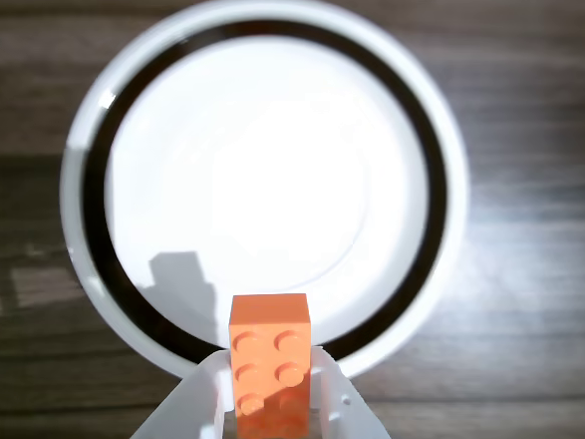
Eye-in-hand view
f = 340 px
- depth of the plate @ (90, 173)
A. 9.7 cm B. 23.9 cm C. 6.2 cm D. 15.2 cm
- D
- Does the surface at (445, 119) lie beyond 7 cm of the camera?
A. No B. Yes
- B
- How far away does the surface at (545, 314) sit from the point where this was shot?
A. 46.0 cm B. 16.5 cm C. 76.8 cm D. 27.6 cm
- B
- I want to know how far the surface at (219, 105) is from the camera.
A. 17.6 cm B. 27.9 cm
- A
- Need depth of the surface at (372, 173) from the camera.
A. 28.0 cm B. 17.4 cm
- B
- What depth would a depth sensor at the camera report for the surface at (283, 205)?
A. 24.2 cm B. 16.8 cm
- B
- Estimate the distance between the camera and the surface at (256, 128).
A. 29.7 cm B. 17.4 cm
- B
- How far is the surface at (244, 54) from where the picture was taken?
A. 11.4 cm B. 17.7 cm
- B
